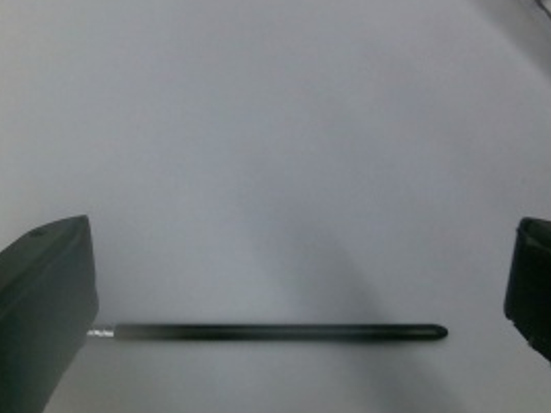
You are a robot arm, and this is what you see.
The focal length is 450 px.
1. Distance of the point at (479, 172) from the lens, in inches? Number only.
6.9
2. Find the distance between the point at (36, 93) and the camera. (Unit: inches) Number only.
7.5
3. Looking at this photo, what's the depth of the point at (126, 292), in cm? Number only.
16.4
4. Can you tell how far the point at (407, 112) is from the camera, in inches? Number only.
7.2
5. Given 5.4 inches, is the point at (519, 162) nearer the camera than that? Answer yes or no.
No.
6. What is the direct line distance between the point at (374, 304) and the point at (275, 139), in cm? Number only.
7.4
